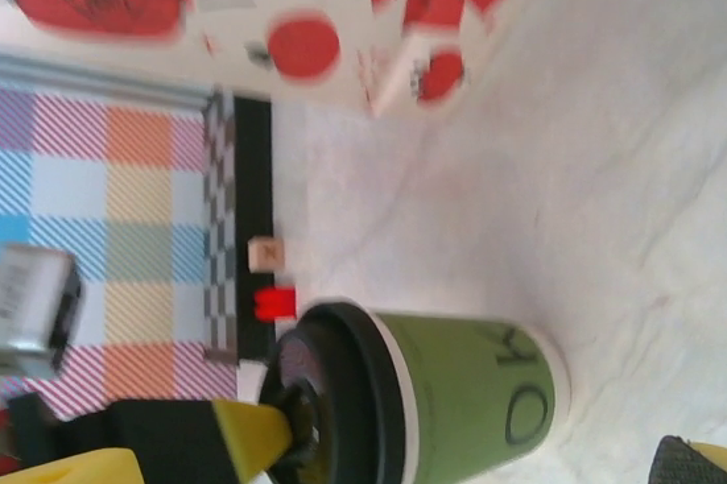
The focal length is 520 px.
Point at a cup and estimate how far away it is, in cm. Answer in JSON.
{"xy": [404, 406], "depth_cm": 17.4}
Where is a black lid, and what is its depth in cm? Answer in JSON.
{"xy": [331, 377], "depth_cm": 17.5}
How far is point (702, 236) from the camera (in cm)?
18.8
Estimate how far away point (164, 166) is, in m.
0.780
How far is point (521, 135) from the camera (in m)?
0.266
